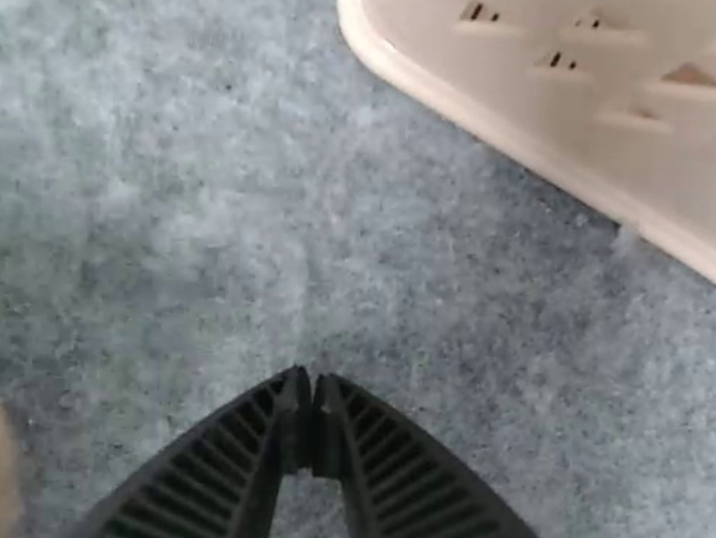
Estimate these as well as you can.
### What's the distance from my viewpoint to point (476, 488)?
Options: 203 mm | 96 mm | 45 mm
96 mm

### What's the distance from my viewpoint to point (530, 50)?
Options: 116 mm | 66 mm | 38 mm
116 mm

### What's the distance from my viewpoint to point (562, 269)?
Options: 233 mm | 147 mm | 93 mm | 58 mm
147 mm

